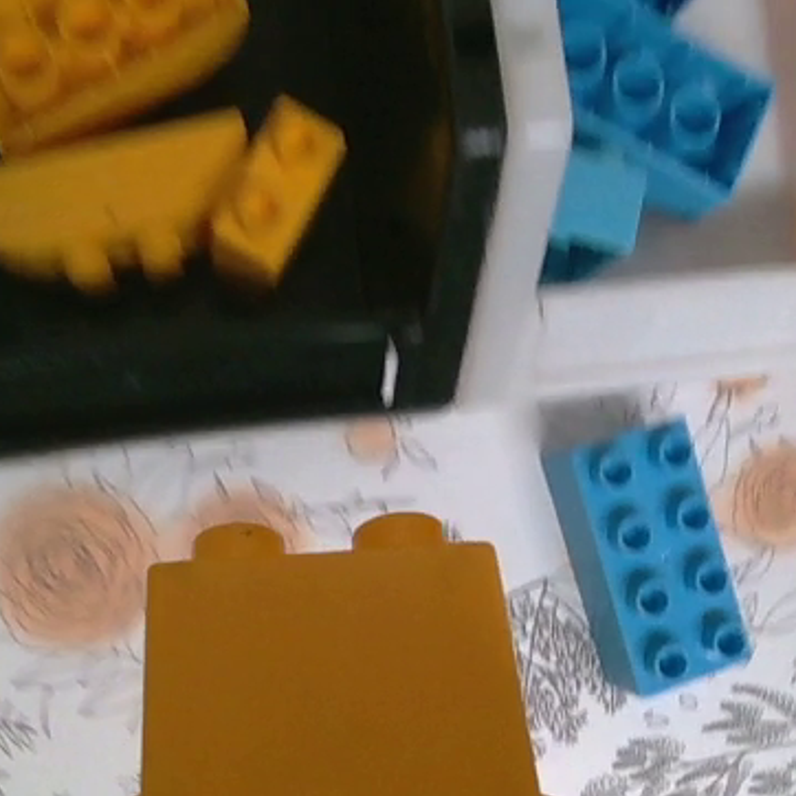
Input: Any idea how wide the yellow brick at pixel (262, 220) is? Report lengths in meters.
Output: It measures about 0.017 meters.
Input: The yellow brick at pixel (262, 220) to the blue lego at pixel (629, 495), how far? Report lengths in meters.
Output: I get 0.108 meters.
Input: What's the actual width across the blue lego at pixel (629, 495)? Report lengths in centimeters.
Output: Probably around 3.6 centimeters.
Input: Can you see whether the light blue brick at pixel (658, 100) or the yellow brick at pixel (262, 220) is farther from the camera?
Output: I'd go with the light blue brick.
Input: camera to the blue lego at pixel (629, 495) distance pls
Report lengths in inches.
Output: 8.2 inches, roughly.
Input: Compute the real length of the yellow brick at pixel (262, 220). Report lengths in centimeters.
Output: That's around 3.6 centimeters.
